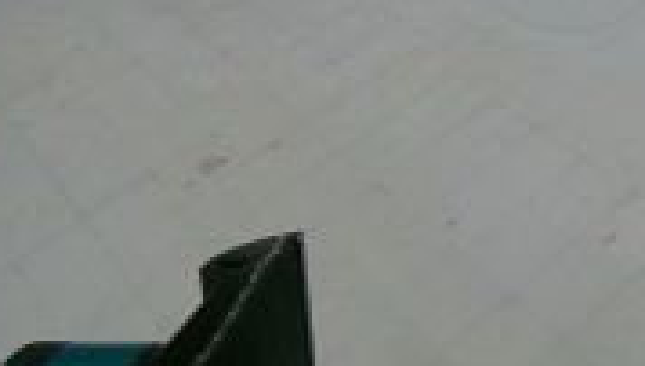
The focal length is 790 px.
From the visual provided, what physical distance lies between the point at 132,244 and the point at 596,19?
166mm

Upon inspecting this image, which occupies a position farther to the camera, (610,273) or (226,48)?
(226,48)

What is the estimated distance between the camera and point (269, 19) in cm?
31.1

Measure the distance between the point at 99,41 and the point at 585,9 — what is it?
18.4cm

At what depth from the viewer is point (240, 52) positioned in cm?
30.1

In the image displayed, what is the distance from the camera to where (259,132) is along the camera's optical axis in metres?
0.268

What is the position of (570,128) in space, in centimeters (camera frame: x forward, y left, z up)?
(23.1, -7.5, 1.7)

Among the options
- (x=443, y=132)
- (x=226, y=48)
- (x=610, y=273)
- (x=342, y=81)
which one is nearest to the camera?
(x=610, y=273)

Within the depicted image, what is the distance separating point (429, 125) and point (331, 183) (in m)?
0.036

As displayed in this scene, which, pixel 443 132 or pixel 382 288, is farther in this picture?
pixel 443 132

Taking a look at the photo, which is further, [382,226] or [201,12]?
[201,12]

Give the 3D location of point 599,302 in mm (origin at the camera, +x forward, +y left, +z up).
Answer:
(187, -69, -30)

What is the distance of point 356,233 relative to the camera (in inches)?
8.90

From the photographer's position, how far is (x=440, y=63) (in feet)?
0.879

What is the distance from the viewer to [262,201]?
0.806 feet

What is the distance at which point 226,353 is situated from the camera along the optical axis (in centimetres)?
8.2

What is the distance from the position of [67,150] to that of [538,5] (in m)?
0.169

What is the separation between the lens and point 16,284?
9.86 inches

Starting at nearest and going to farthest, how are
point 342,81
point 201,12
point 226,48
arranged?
1. point 342,81
2. point 226,48
3. point 201,12

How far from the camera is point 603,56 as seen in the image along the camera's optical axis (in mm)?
249

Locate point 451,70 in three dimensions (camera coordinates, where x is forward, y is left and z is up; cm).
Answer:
(26.3, -4.3, 3.7)

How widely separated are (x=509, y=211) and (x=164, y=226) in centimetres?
10.4

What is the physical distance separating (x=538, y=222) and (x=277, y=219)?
0.253 ft
